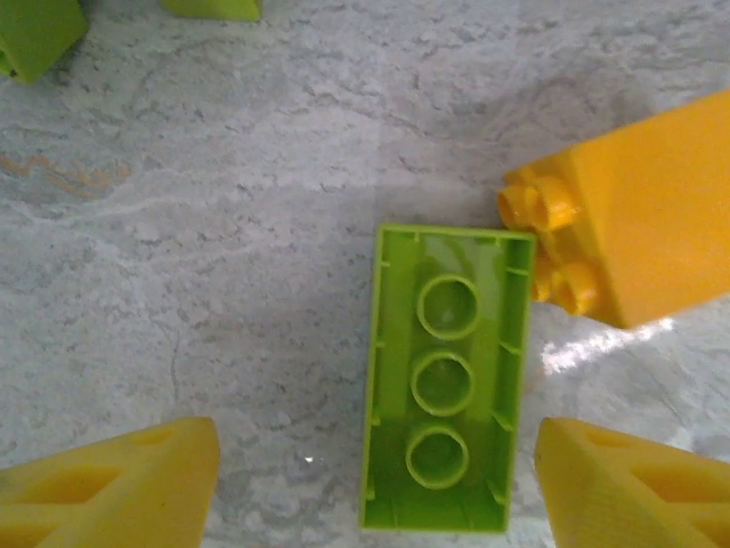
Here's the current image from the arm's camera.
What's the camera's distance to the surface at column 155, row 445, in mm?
The distance between the lens and the surface at column 155, row 445 is 77 millimeters.
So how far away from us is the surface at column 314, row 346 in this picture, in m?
Relative to the camera, the surface at column 314, row 346 sits at a depth of 0.10 meters.
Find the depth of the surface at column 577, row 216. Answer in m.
The surface at column 577, row 216 lies at roughly 0.07 meters from the camera.
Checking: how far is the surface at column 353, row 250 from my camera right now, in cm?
Looking through the camera, the surface at column 353, row 250 is about 10 centimeters away.
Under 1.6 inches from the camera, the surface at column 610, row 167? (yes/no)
no
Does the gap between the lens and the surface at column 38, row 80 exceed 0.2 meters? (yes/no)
no
